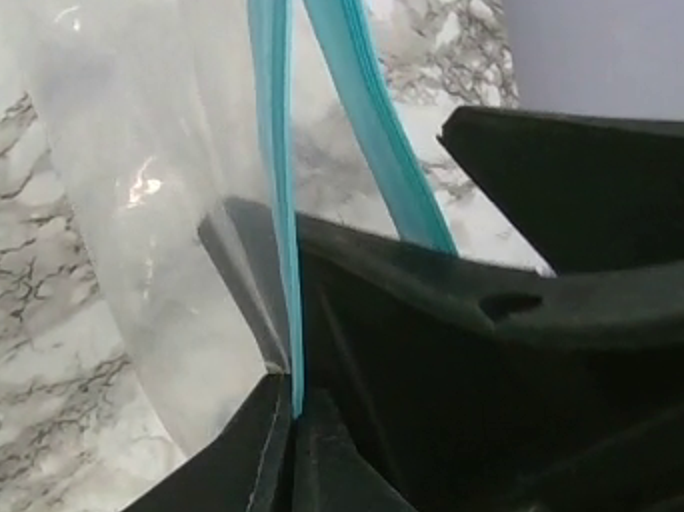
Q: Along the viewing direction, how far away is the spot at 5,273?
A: ~12.1 in
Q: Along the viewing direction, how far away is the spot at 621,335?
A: ~4.0 in
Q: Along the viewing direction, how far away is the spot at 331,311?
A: ~5.7 in
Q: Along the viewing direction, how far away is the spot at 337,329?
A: ~5.7 in
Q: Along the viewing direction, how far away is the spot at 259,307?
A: ~6.2 in
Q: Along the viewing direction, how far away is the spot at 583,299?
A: ~4.3 in
